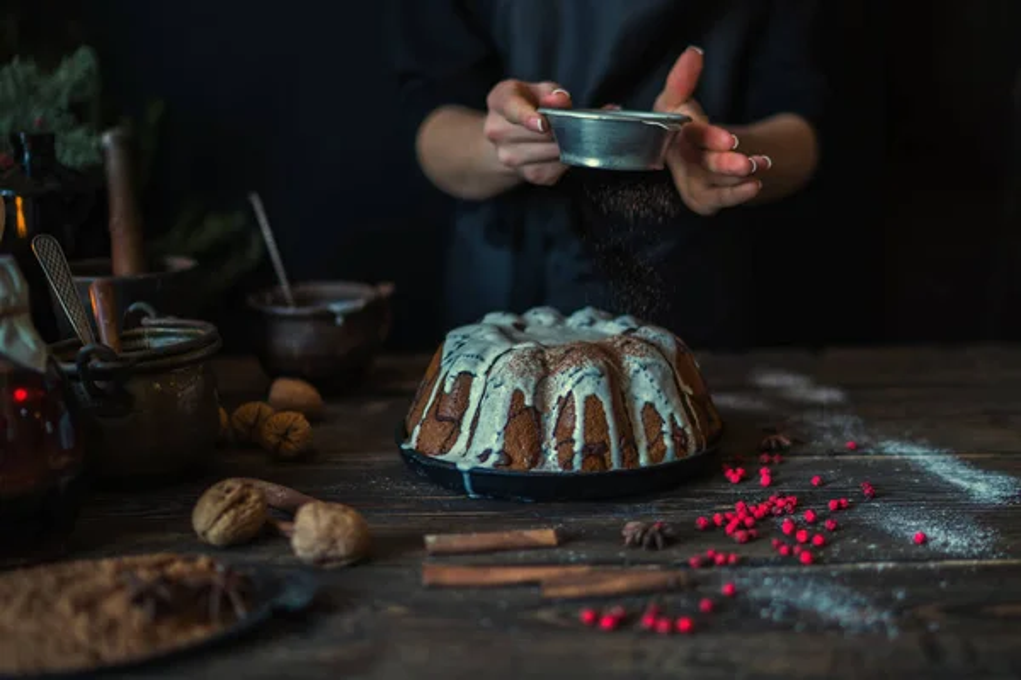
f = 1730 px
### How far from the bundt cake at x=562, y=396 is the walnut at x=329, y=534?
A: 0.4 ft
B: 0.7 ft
B

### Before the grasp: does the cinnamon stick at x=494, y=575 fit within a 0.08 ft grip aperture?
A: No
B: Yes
B

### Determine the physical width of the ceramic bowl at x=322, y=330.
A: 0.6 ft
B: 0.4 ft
B

